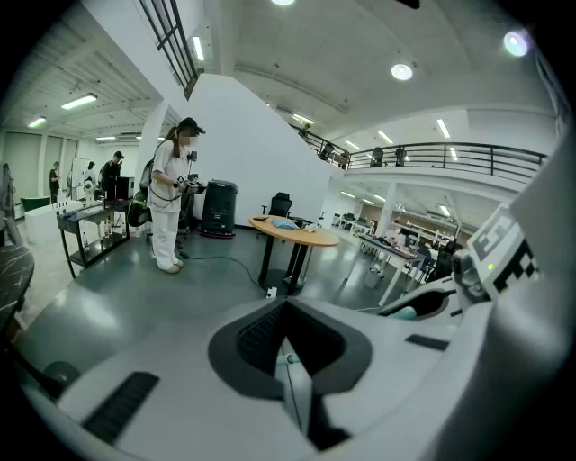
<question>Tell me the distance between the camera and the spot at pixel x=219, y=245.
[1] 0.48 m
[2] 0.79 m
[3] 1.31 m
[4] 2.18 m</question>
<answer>[4]</answer>
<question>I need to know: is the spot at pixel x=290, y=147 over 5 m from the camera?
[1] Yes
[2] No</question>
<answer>[2]</answer>
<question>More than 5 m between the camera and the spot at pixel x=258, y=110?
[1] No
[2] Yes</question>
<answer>[1]</answer>
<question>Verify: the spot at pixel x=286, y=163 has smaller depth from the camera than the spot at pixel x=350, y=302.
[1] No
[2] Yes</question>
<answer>[1]</answer>
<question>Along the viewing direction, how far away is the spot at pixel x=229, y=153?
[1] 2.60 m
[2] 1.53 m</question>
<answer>[1]</answer>
